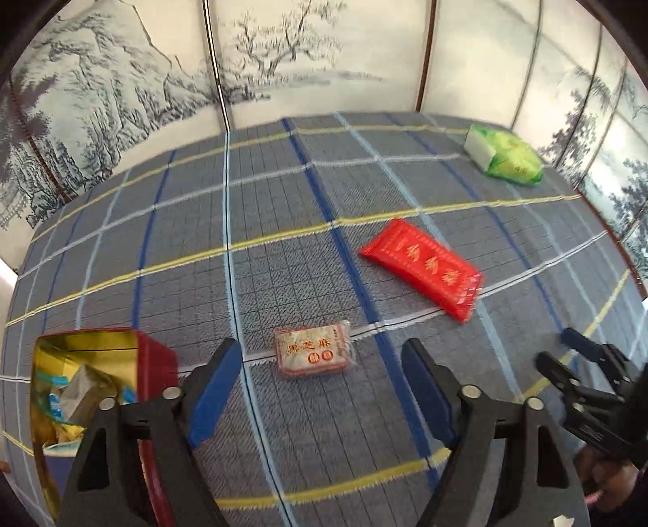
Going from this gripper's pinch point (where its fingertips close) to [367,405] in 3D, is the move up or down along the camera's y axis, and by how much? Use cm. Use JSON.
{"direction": "down", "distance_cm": 5.5}

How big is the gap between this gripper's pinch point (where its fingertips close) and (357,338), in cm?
5.8

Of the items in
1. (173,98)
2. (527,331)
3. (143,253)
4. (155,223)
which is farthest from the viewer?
(173,98)

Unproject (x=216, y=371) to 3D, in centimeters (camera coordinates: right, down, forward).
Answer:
(-4.0, 3.6, 8.4)

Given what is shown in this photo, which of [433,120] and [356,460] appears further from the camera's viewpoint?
[433,120]

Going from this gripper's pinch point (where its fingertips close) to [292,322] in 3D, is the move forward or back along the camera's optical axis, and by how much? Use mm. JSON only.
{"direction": "forward", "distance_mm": 58}

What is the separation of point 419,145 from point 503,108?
0.628 metres

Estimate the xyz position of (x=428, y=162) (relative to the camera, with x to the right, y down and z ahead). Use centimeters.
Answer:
(15.3, -16.3, 31.2)

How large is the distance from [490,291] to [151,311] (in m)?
0.321

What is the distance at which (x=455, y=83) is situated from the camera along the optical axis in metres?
0.462

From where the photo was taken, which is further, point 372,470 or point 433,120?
point 433,120

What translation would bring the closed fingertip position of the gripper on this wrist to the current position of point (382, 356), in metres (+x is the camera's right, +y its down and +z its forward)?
(0.044, 0.025, 0.042)

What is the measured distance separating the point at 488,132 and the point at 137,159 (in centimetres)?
72.0

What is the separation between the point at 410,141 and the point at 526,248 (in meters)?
0.244

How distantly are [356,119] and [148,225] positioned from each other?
0.381 metres

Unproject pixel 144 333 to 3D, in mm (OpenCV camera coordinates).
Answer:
(-161, 52, 179)

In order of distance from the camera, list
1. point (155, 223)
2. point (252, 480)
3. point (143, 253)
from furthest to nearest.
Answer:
point (155, 223) → point (143, 253) → point (252, 480)

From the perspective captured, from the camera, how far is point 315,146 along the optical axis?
0.327 metres

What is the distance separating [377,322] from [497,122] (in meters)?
0.906

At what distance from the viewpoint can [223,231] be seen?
0.240 meters

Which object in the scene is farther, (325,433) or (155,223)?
(155,223)

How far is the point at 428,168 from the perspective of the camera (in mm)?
304

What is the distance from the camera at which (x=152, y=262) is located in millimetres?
220

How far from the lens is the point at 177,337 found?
17.9cm

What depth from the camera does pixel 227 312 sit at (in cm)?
19.2

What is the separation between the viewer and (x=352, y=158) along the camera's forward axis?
31.0 centimetres

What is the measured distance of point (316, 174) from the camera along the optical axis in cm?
28.8
